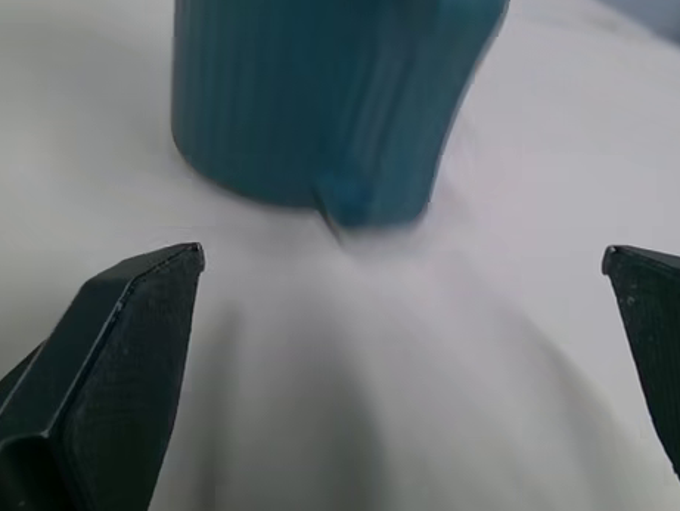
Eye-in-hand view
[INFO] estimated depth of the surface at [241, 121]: 14.5 cm.
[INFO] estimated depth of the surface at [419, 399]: 12.6 cm.
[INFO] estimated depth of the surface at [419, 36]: 12.0 cm.
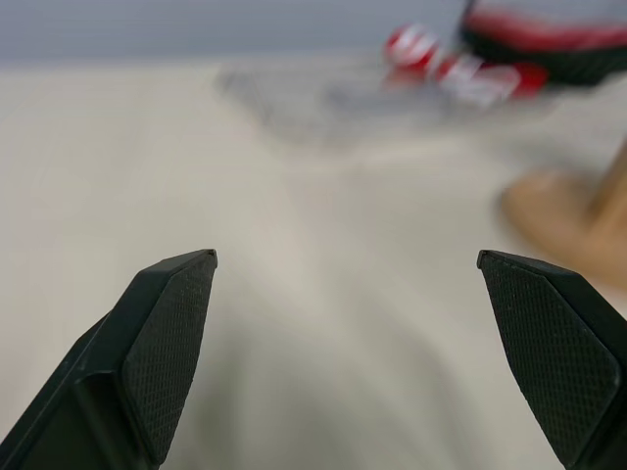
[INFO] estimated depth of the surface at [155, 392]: 6.5 cm.
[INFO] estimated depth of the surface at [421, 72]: 48.5 cm.
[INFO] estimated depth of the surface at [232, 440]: 11.5 cm.
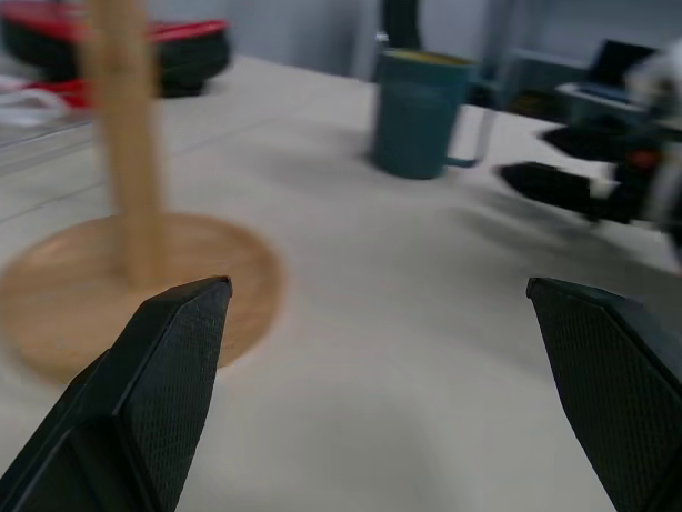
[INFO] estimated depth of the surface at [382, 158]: 38.0 cm.
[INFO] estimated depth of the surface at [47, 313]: 17.9 cm.
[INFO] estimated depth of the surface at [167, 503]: 6.6 cm.
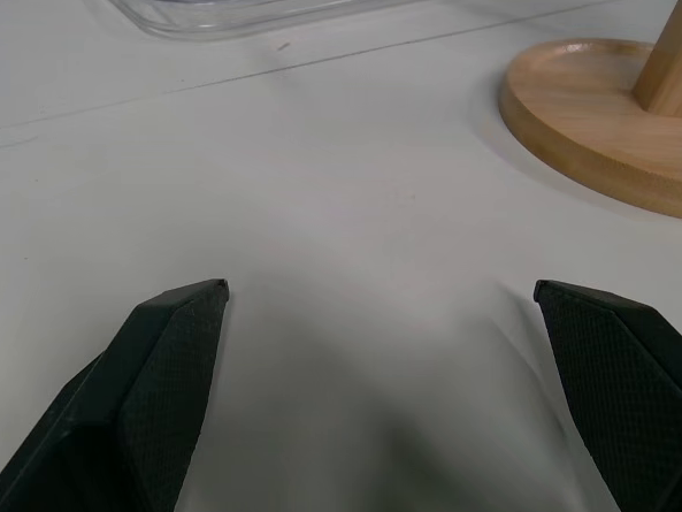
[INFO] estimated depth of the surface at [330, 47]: 22.3 cm.
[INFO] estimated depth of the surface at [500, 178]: 15.6 cm.
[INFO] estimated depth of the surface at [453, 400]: 9.6 cm.
